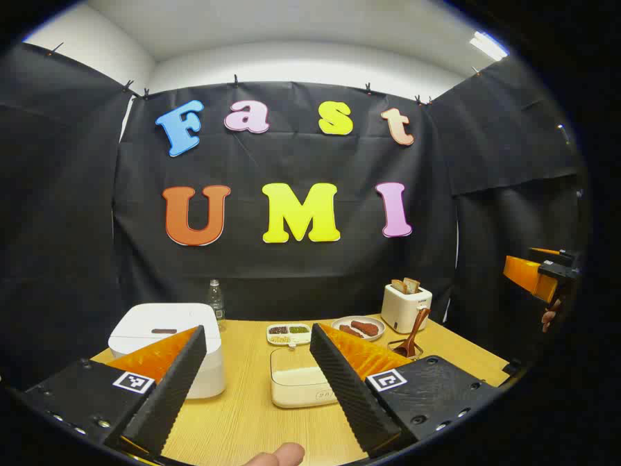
Is the white rice cooker located at 209,369 more than 200 millimeters from where the picture was taken? (Y/N)
Y.
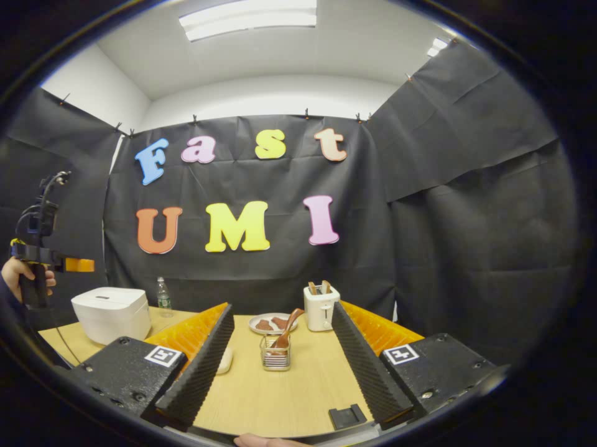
Is the chopstick holder located at 275,359 more than 900 millimeters from where the picture was taken? (Y/N)
N.
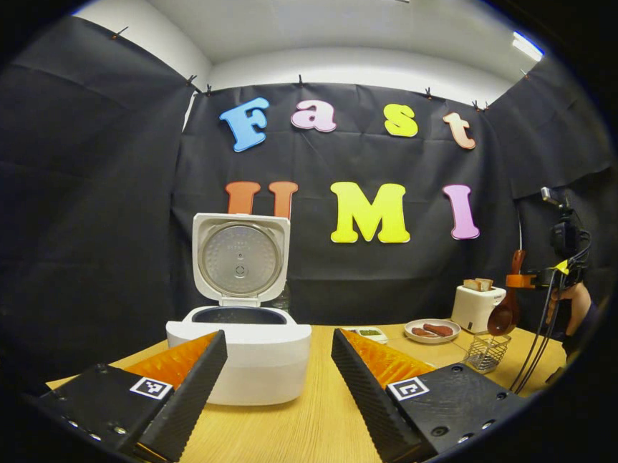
Is the spot at pixel 264,111 more than 2500 millimeters from where the picture was taken? (Y/N)
N.
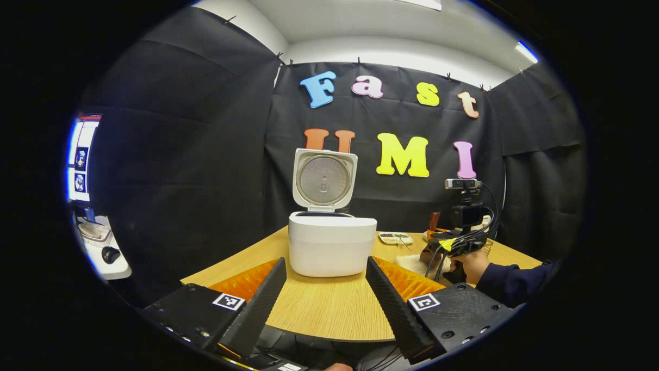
Is the spot at pixel 352,140 more than 440 millimeters from where the picture was taken? (Y/N)
Y.
